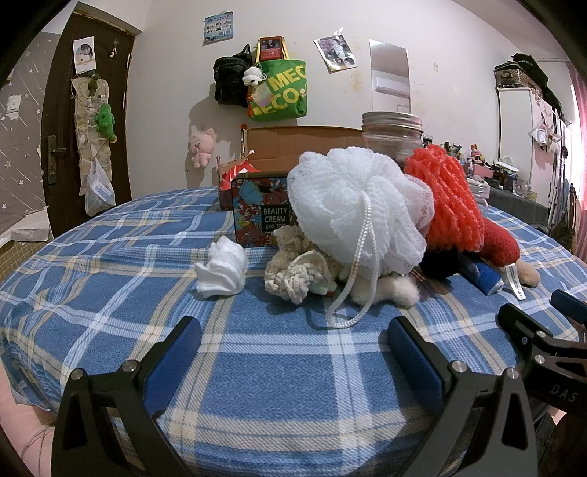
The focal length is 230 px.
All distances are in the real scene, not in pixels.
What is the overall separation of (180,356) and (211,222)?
0.199 m

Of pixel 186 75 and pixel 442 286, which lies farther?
pixel 186 75

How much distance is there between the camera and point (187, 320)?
0.321ft

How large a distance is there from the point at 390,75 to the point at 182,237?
5.392 feet

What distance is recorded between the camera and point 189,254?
171 mm

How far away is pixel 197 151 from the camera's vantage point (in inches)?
46.94

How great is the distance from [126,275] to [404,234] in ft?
0.684

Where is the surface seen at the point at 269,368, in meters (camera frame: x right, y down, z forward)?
(-0.011, 0.051, 0.091)

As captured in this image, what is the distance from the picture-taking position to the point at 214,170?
134.1 cm

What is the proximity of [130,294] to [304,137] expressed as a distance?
0.477 m

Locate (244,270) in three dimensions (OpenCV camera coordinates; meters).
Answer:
(-0.037, 0.012, 0.165)

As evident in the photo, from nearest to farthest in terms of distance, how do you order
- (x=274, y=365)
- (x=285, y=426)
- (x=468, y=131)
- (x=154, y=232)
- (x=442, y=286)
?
(x=285, y=426) < (x=274, y=365) < (x=442, y=286) < (x=154, y=232) < (x=468, y=131)

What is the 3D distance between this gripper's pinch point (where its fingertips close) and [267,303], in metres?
0.017

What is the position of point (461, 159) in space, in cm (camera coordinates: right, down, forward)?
(115.6, -65.6, 113.0)

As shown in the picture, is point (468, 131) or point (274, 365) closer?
point (274, 365)

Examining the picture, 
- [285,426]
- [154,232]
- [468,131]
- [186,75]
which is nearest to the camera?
[285,426]

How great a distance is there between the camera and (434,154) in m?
0.121

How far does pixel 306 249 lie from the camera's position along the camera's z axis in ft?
0.458

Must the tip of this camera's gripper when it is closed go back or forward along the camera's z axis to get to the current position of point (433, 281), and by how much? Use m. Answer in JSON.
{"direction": "forward", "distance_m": 0.020}

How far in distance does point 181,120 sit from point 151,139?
0.268 meters

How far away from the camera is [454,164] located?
0.117 m

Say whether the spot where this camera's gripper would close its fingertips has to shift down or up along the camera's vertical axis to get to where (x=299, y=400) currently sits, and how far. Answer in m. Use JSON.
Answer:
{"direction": "down", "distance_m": 0.023}

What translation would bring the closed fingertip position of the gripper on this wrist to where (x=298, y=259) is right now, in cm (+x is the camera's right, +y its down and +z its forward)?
(0.3, -3.2, -1.0)

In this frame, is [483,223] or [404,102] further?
[404,102]

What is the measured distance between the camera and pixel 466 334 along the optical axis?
97 mm

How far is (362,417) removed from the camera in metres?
0.067

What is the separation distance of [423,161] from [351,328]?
0.117m
